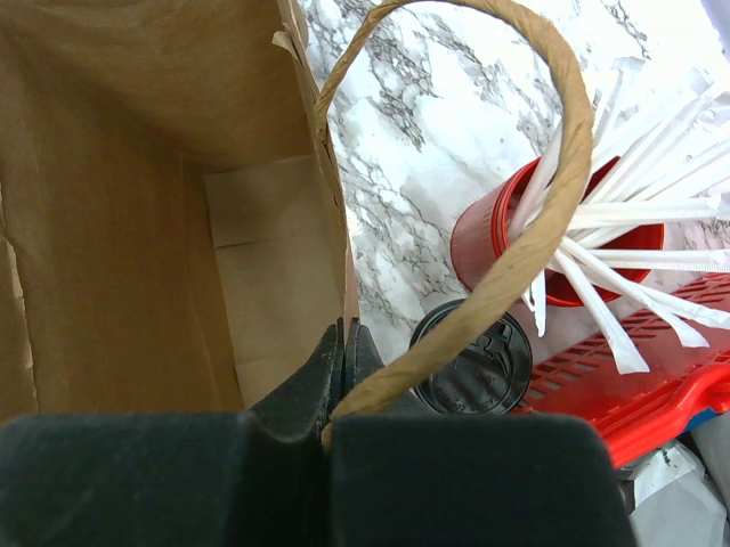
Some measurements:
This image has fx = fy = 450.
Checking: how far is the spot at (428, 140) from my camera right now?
The depth is 17.2 inches.

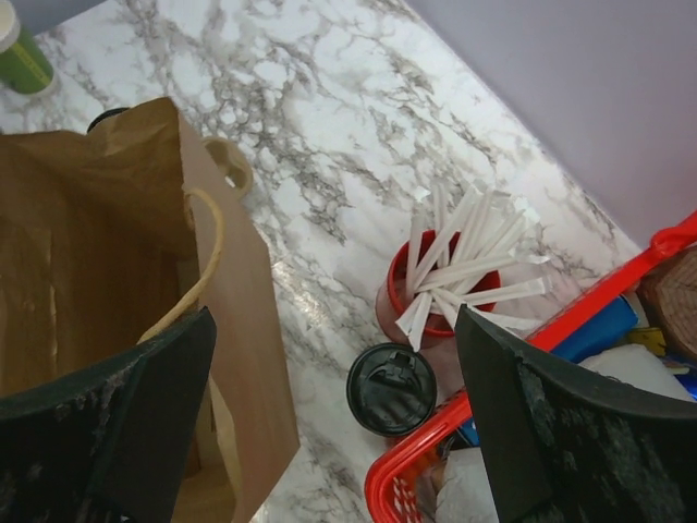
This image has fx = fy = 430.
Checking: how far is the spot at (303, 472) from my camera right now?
The depth is 19.6 inches.

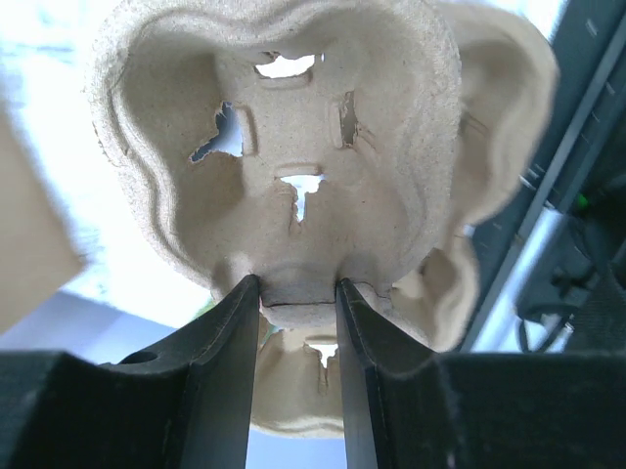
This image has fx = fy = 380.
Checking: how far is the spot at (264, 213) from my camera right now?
The depth is 6.1 inches.

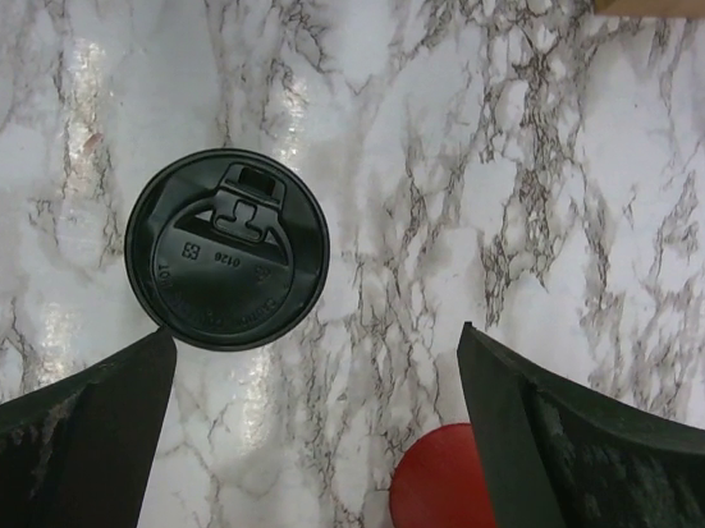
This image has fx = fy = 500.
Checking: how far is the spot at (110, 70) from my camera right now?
The depth is 12.0 inches.

